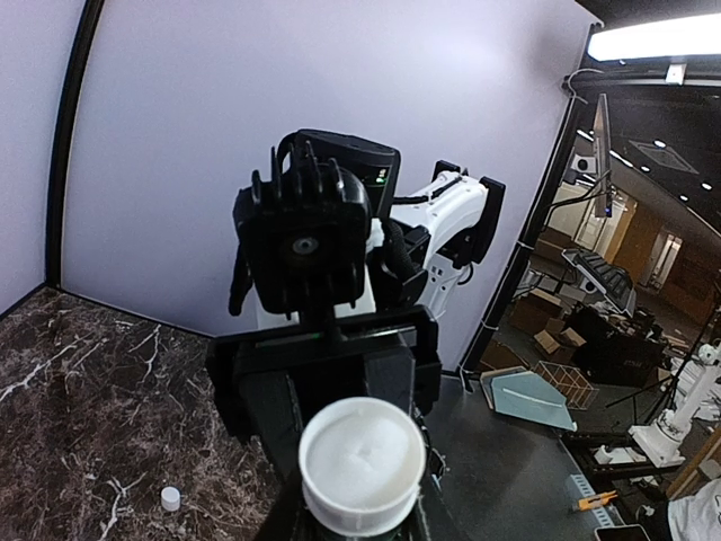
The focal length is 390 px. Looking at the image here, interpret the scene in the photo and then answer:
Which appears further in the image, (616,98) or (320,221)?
(616,98)

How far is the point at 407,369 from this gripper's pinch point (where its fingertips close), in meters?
0.05

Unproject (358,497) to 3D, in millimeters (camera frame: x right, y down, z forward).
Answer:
(1, 39, 59)

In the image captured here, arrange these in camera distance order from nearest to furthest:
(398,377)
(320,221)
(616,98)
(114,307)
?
(320,221)
(398,377)
(616,98)
(114,307)

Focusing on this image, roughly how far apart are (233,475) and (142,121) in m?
0.65

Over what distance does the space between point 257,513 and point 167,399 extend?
0.24 meters

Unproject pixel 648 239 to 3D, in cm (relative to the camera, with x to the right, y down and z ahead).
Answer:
(387.4, -42.4, 401.0)

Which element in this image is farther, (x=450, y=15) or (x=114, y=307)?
(x=114, y=307)

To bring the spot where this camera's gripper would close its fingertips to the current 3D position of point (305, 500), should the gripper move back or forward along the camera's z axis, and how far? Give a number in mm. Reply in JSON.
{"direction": "back", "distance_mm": 25}

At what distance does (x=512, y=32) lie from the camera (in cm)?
62.4

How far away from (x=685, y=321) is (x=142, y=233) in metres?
5.58

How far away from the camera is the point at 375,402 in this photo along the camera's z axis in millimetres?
67

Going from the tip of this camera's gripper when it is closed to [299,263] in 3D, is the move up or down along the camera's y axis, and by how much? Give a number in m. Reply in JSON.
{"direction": "up", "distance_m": 0.057}

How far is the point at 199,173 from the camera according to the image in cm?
69.1

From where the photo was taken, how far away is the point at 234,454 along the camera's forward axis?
500mm

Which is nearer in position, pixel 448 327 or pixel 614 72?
pixel 614 72

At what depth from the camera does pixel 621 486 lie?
627 millimetres

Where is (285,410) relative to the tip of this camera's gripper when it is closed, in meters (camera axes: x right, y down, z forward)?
(-0.026, -0.005, 0.038)

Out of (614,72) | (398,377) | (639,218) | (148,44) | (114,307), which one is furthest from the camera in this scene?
(639,218)

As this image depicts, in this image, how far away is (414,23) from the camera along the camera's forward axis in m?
0.61

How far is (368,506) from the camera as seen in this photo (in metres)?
0.06

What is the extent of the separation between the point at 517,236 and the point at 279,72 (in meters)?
0.59

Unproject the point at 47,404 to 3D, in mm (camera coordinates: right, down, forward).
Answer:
(-448, 195, 426)

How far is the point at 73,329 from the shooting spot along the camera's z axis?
59.4cm

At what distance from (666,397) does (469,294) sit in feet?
9.70

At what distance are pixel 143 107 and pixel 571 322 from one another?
12.593ft

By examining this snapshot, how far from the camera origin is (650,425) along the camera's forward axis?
0.76 metres
